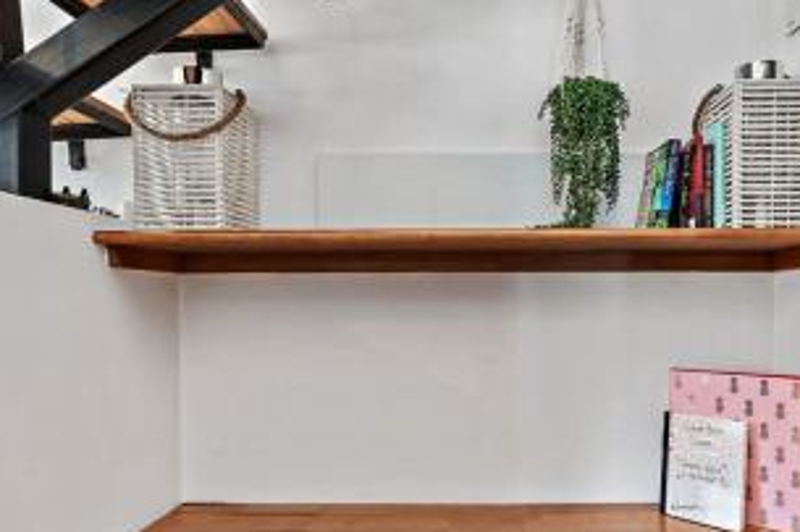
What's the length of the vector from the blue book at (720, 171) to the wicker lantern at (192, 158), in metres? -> 0.879 metres
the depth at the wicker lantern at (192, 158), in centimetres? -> 139.1 centimetres
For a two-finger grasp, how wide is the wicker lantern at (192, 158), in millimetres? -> 209 millimetres
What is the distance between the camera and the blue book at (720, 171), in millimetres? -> 1397 millimetres
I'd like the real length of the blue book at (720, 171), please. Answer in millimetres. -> 166 millimetres
